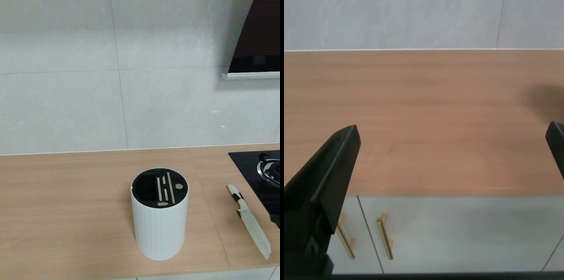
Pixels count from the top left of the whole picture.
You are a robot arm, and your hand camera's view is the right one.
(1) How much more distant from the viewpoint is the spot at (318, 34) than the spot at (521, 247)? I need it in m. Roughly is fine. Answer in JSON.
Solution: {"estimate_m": 0.29}
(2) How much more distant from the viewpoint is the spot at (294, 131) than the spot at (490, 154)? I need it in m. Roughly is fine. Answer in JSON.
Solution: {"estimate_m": 0.06}
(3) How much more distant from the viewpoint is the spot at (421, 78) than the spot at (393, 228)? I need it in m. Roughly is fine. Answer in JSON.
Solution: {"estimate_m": 0.19}
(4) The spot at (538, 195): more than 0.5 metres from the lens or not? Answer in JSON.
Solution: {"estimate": false}
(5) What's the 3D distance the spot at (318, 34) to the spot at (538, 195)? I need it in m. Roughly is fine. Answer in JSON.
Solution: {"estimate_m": 0.76}
